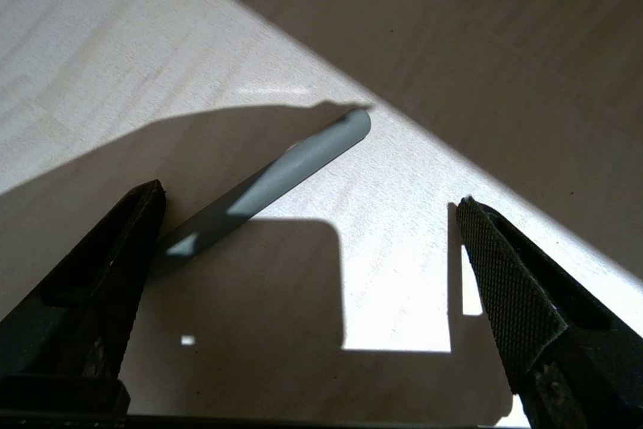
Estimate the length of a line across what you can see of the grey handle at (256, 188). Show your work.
Real span ≈ 1.1 cm
Opposite edges: (248, 177), (268, 205)
Apparent span = √((268 − 248)² + (205 − 177)²) = 34 px
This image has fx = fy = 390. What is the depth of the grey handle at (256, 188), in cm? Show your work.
Depth = focal length × real span ÷ apparent span = 390 × 1.1 ÷ 34 = 12.6 cm
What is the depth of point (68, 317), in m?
0.071
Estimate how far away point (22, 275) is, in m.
0.124
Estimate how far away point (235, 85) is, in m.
0.140
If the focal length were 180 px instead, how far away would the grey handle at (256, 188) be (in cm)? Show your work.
Depth = focal length × real span ÷ apparent span = 180 × 1.1 ÷ 34 = 5.8 cm
